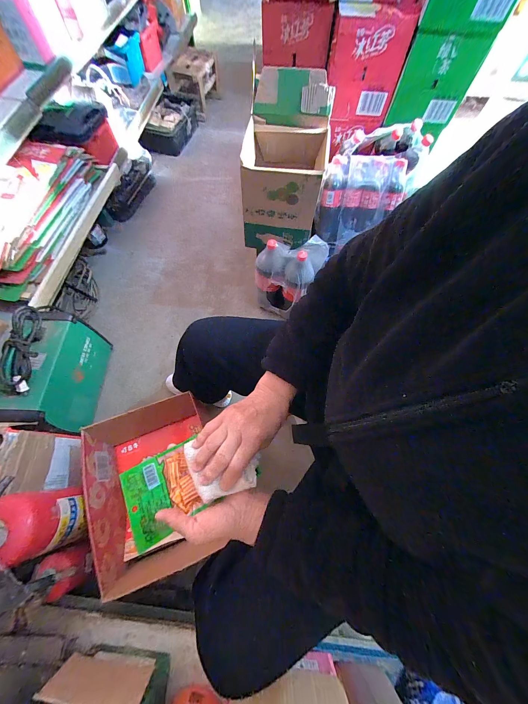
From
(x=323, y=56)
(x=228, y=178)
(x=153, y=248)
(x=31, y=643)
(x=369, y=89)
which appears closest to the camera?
(x=31, y=643)

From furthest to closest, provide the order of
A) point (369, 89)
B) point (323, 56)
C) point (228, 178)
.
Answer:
point (228, 178) → point (323, 56) → point (369, 89)

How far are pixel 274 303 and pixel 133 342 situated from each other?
23.27 inches

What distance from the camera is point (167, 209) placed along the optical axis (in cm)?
126.7

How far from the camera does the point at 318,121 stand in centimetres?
70.4

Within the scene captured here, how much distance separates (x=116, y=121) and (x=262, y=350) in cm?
134.5

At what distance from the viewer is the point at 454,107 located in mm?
795

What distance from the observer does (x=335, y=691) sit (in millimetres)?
432

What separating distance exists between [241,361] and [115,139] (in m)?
1.260

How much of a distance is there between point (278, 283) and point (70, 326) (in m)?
0.671

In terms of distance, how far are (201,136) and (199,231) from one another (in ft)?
2.296

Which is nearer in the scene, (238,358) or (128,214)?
(238,358)

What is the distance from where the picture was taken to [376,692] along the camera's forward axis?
0.501 meters

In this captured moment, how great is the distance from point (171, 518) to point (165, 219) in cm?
131.7

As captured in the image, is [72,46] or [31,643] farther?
[72,46]

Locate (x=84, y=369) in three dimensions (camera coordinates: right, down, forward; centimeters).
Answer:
(-60.8, 6.0, 86.2)

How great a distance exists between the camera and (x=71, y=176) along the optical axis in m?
0.898

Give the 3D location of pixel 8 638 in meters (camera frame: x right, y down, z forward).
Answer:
(-0.510, 0.574, 0.509)

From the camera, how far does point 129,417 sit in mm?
711

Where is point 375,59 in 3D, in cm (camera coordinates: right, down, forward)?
(30.7, -81.0, 70.4)

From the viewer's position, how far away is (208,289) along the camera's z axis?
3.701 feet

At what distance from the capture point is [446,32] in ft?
2.145

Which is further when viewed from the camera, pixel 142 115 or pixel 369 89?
pixel 142 115
